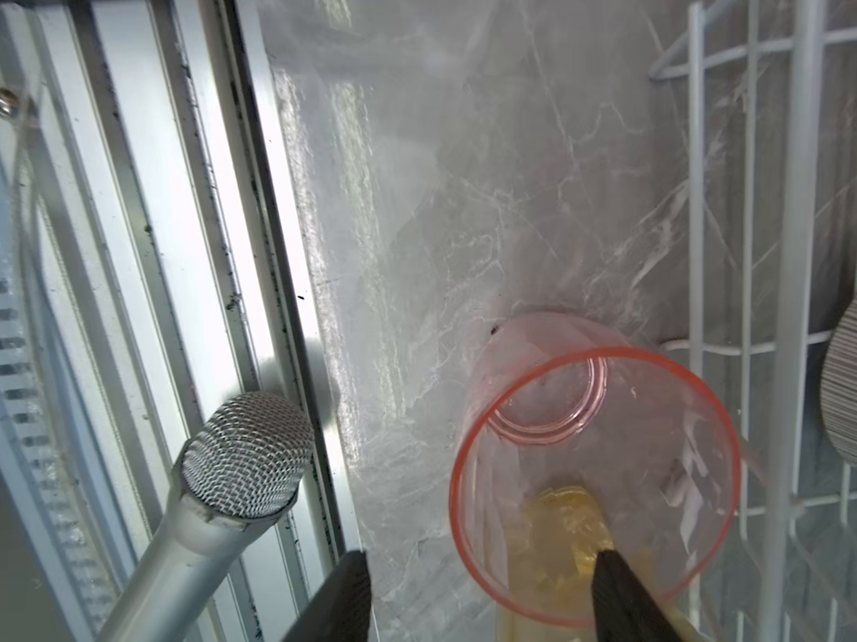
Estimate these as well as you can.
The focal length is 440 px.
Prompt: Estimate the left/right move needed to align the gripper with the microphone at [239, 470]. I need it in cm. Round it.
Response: left by 9 centimetres

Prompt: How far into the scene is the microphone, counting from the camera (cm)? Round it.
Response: 16 centimetres

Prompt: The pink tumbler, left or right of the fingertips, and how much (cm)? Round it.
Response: right by 6 centimetres

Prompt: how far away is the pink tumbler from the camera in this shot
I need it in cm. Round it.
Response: 22 centimetres

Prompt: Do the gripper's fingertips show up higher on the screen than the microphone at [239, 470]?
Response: no

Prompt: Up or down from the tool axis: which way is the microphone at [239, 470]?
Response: down

